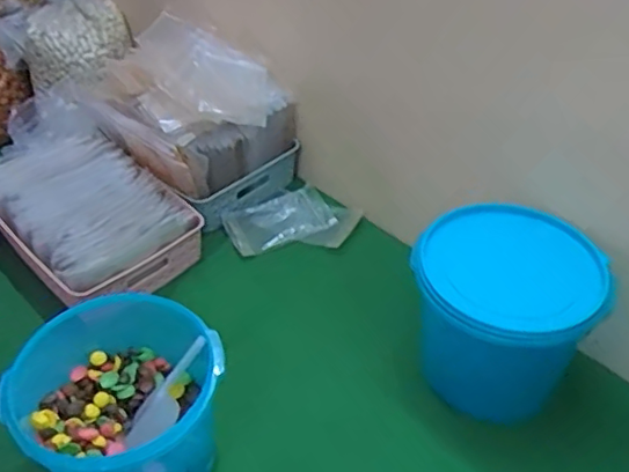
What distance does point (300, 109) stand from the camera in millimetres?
1117

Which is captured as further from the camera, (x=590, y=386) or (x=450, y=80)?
(x=450, y=80)

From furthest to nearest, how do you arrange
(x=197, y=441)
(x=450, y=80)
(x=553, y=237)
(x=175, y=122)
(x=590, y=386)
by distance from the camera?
1. (x=450, y=80)
2. (x=175, y=122)
3. (x=590, y=386)
4. (x=553, y=237)
5. (x=197, y=441)

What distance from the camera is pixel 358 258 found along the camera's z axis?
105.2cm

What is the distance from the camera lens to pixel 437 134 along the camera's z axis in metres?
1.123

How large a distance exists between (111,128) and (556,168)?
0.754m

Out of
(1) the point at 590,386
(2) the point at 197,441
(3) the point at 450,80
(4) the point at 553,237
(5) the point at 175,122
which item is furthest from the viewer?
(3) the point at 450,80

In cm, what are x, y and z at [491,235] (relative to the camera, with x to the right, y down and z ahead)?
(20.8, -0.1, 81.2)

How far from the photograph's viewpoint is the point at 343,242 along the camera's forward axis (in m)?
1.071

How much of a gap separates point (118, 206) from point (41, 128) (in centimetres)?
24.3

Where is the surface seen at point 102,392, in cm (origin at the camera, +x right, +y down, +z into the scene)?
(-24.2, 17.9, 77.2)

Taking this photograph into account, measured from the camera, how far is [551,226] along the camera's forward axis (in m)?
0.812

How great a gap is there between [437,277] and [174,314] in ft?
1.002

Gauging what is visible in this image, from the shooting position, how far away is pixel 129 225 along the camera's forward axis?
0.980 m

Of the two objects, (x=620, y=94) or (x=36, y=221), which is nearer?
(x=36, y=221)

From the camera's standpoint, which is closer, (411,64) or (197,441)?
(197,441)

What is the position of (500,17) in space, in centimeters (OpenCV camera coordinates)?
(28.0, -32.8, 103.6)

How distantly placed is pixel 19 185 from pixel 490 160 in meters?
0.765

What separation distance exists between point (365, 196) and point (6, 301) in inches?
23.73

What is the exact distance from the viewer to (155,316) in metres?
0.780

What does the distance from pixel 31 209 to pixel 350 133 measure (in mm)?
508

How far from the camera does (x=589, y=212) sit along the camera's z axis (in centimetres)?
122.3

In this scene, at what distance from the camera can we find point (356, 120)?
110.1cm
